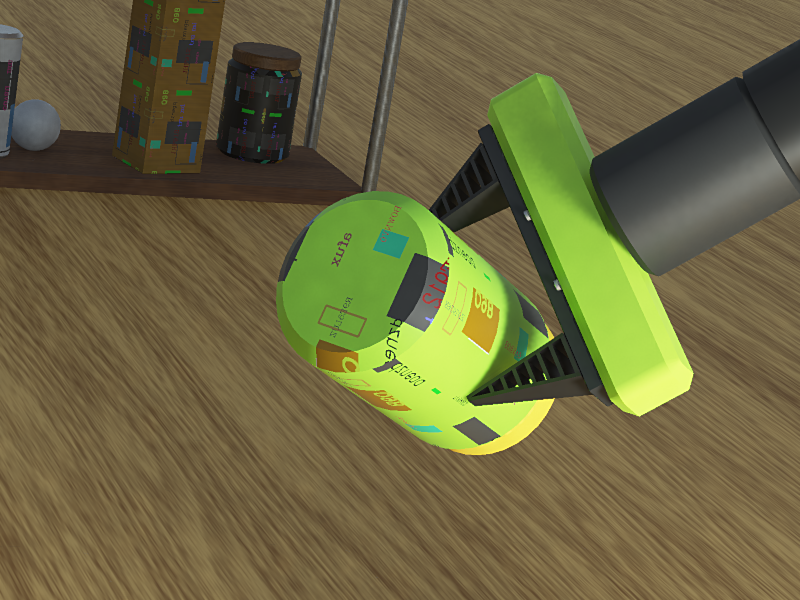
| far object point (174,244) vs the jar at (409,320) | Point (174,244) |
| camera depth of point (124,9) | 341 centimeters |
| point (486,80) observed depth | 335 centimeters |
